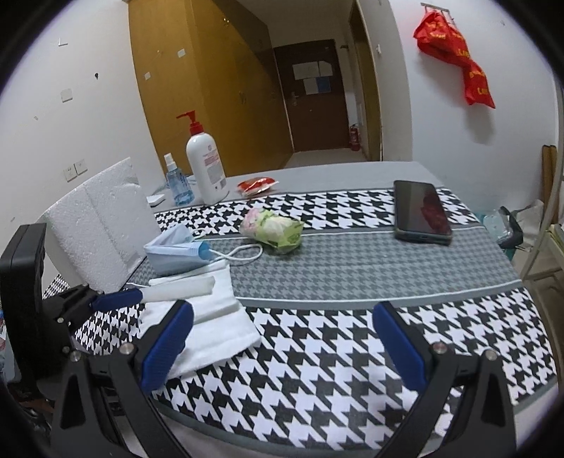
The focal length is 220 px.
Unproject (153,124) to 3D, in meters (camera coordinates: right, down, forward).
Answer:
(-1.033, -0.925, 1.329)

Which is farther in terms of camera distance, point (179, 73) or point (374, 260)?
point (179, 73)

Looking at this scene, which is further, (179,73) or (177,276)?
(179,73)

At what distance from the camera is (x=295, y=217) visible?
0.314 meters

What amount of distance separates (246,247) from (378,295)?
17.0 cm

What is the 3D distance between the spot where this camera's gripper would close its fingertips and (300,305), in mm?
65

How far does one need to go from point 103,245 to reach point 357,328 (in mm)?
327

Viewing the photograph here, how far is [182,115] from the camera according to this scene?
13.09 inches

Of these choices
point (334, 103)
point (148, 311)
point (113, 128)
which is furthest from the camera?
point (334, 103)

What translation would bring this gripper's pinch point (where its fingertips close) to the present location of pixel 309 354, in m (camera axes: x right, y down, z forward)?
(0.019, 0.051, 0.018)

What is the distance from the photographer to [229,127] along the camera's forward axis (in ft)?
5.087

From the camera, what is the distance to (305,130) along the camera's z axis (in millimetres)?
3474

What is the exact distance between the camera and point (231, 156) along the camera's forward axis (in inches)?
63.03

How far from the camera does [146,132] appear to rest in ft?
4.389

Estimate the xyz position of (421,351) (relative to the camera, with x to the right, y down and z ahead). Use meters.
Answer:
(0.053, 0.043, 0.061)

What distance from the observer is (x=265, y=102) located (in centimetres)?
234.4

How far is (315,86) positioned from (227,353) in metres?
3.907

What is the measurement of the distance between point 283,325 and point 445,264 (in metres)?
0.180

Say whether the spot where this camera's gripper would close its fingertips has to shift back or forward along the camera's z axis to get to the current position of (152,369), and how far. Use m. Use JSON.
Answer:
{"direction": "back", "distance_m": 0.069}

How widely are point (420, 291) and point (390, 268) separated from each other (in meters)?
0.041

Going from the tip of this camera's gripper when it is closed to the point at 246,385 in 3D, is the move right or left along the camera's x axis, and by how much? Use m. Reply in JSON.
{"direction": "left", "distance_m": 0.028}

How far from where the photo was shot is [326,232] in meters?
0.271

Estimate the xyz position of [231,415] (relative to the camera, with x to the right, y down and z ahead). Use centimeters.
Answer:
(-3.6, 12.5, 11.3)

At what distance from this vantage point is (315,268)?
22.3 cm

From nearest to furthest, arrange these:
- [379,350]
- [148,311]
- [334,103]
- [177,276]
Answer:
[379,350], [148,311], [177,276], [334,103]

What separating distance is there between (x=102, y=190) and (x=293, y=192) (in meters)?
0.325

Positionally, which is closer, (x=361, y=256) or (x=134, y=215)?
(x=361, y=256)
